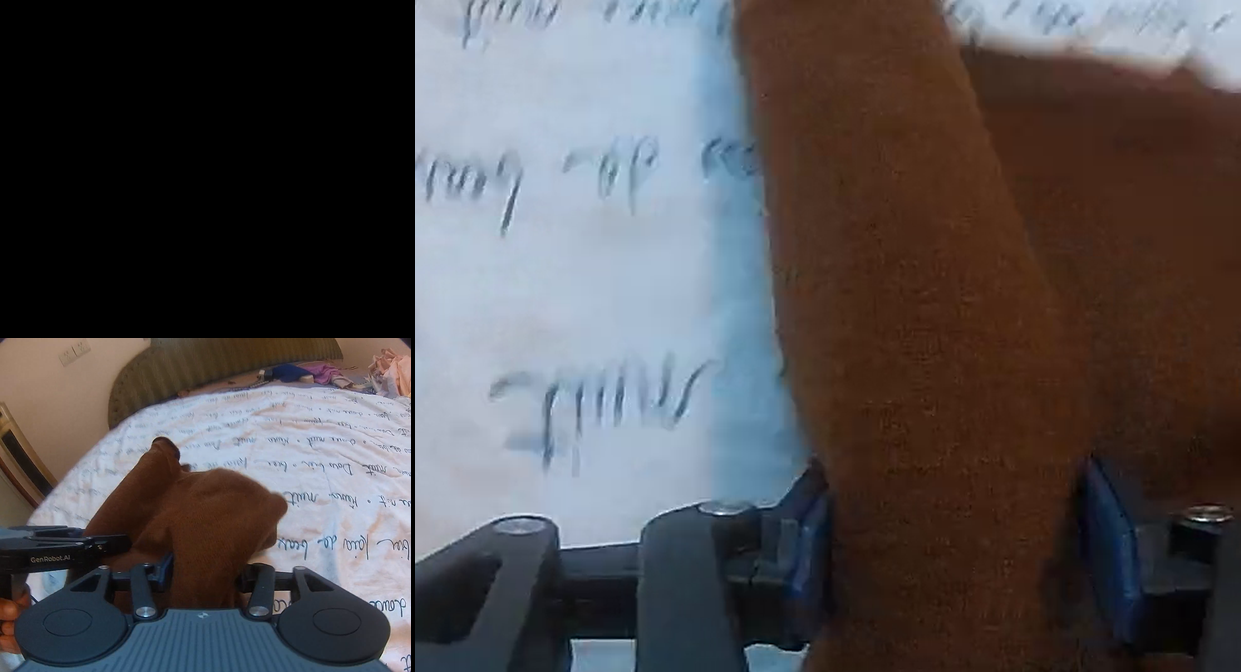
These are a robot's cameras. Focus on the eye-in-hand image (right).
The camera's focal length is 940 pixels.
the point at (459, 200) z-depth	22 centimeters
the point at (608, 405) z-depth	19 centimeters
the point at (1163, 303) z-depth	17 centimeters
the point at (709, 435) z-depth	19 centimeters
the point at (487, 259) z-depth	21 centimeters
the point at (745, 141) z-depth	23 centimeters
